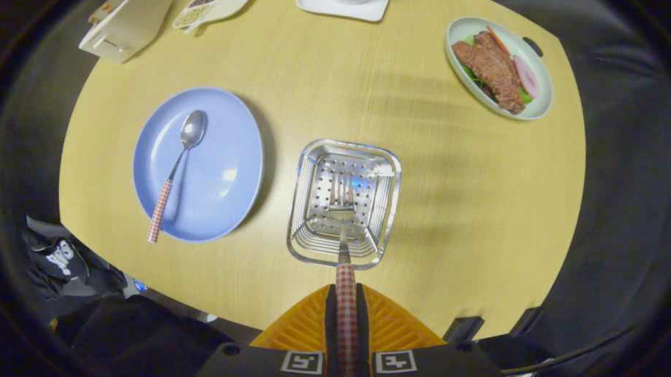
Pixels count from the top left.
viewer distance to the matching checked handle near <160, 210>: 9.4in
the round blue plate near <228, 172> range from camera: 11.0in
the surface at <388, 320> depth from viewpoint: 3.7in
